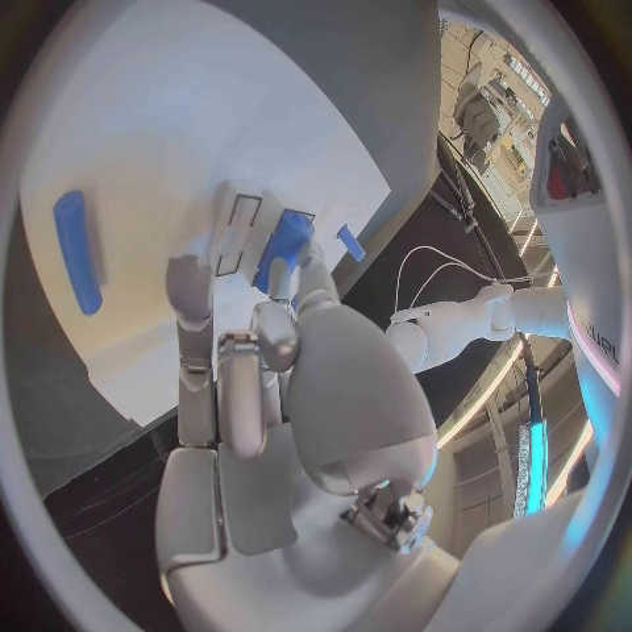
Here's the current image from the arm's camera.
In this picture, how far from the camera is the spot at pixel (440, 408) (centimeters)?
About 91.1 centimeters from the camera.
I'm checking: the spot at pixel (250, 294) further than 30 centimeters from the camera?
No
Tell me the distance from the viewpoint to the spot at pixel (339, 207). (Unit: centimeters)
Approximately 18.5 centimeters.
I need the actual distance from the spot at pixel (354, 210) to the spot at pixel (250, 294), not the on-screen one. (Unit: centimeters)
Just about 16.0 centimeters.
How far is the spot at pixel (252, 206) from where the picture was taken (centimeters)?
It's 9.6 centimeters away.
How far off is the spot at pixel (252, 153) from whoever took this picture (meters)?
Depth: 0.081 meters.
